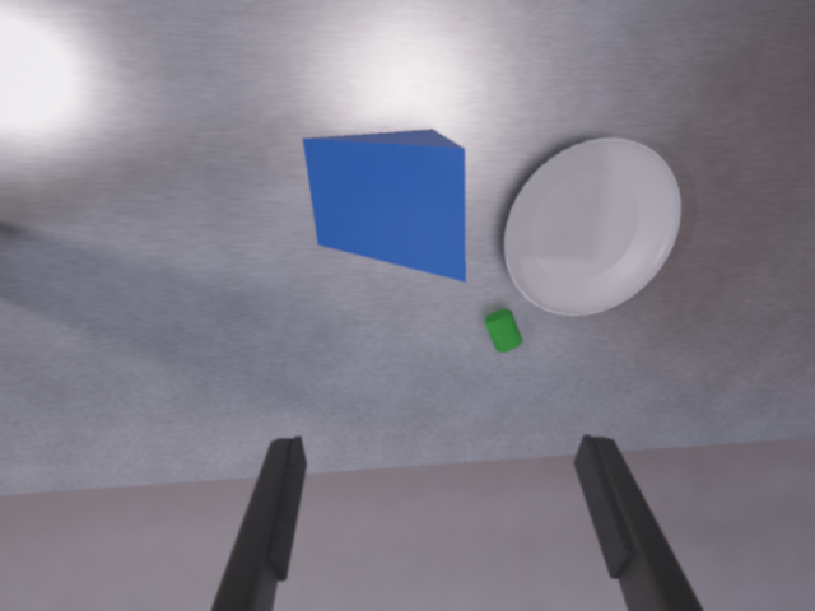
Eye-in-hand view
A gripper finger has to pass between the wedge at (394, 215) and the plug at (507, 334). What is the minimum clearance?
about 10.4 centimetres
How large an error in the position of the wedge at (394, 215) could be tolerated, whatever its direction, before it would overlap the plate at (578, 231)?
about 6.1 centimetres
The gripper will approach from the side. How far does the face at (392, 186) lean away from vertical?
about 43°
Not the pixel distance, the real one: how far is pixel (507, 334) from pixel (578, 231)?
about 12.2 centimetres
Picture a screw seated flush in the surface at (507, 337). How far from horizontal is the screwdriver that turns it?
about 90°
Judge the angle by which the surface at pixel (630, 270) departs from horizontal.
about 23°
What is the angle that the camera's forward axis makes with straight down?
about 27°
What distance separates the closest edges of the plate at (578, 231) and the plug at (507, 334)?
about 2.2 centimetres
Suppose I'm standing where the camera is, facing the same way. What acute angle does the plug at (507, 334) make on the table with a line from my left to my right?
about 66°
